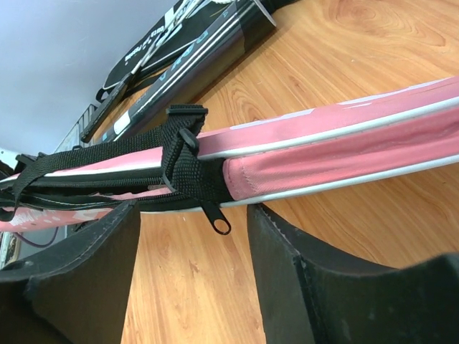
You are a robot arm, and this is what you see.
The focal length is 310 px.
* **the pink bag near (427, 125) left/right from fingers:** 10 centimetres to the right
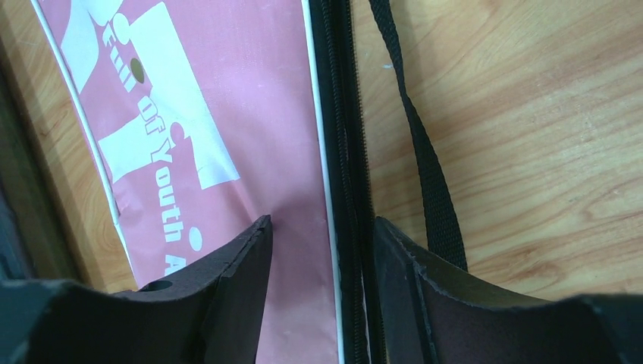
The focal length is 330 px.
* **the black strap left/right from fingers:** 5 centimetres to the right
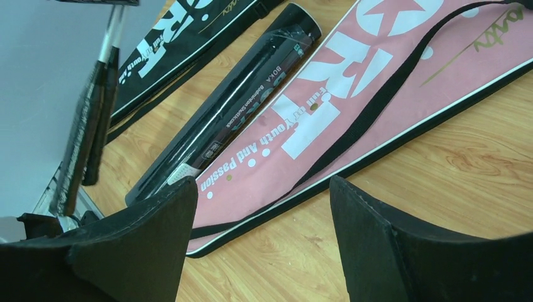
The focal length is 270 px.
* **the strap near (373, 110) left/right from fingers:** 13 centimetres to the right
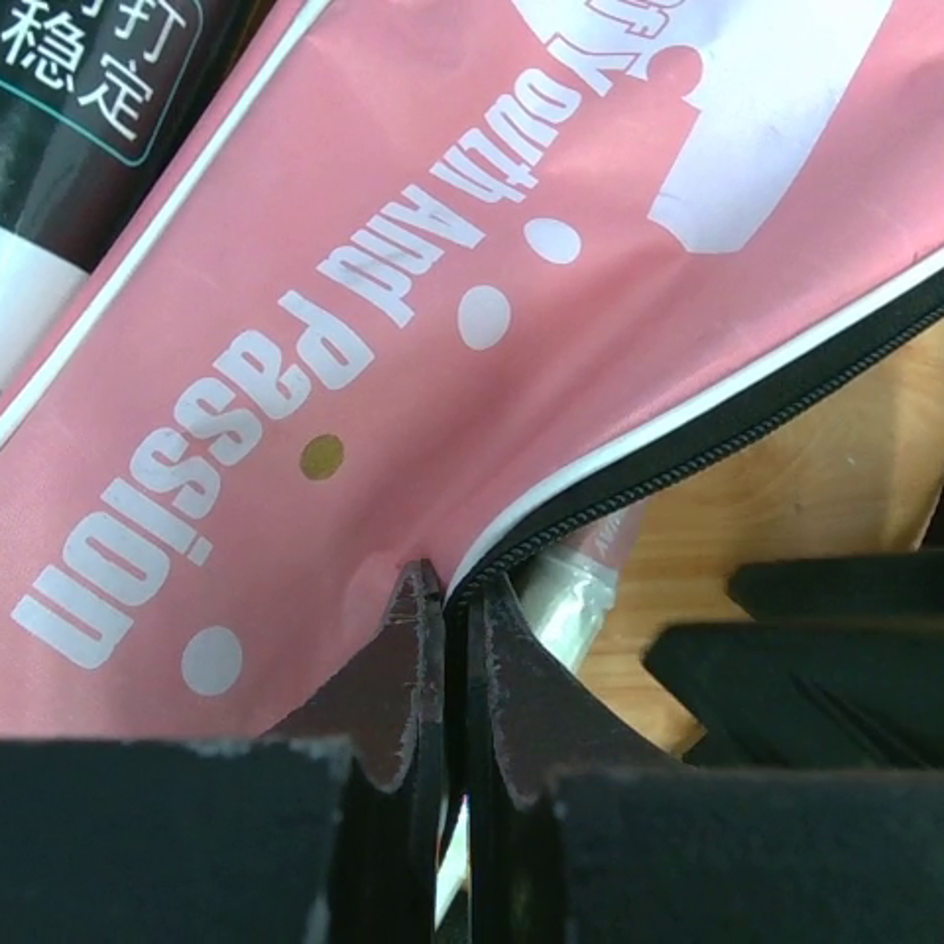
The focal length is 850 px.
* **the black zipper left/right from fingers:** 5 centimetres to the right
